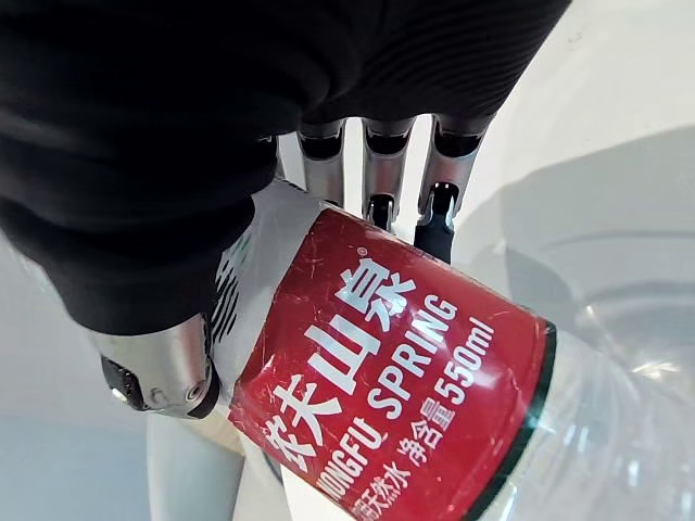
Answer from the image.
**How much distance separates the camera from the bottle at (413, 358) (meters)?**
0.075

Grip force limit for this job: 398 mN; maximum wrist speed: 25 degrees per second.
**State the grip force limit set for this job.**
The grip force limit is 398 mN.

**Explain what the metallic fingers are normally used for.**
They are used for gripping and holding objects.

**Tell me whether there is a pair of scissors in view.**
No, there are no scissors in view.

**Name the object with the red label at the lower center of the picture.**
A plastic water bottle.

